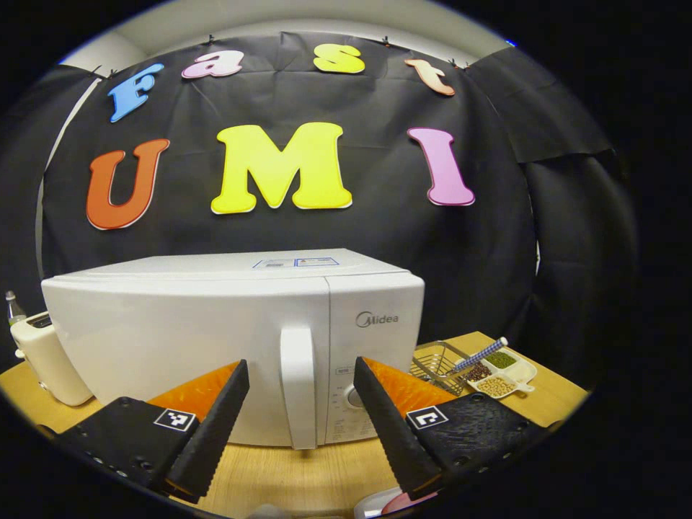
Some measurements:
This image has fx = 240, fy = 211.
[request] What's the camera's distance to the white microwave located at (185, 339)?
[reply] roughly 12.9 centimeters
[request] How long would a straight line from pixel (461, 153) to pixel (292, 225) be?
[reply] roughly 57.5 centimeters
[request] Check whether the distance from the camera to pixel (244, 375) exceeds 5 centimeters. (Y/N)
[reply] Y
